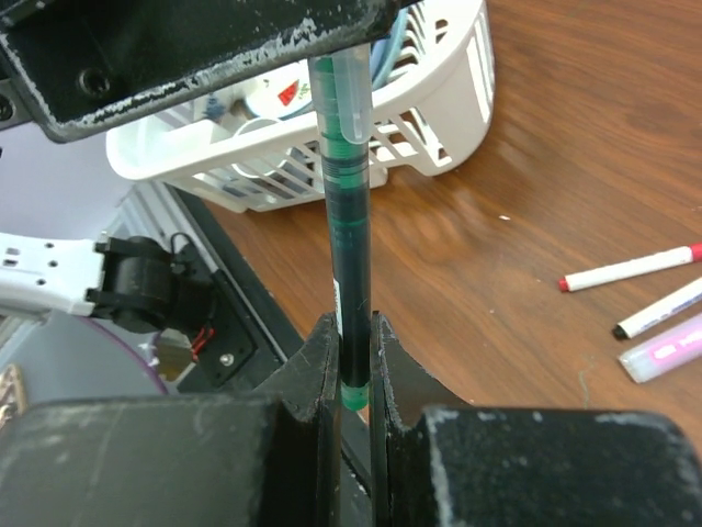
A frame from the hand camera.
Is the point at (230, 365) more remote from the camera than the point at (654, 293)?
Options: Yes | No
Yes
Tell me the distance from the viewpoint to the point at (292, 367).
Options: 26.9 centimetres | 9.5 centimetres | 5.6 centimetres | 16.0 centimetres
9.5 centimetres
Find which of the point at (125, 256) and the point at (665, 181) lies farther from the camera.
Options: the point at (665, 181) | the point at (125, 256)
the point at (125, 256)
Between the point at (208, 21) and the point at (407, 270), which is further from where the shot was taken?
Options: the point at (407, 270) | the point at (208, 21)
the point at (407, 270)
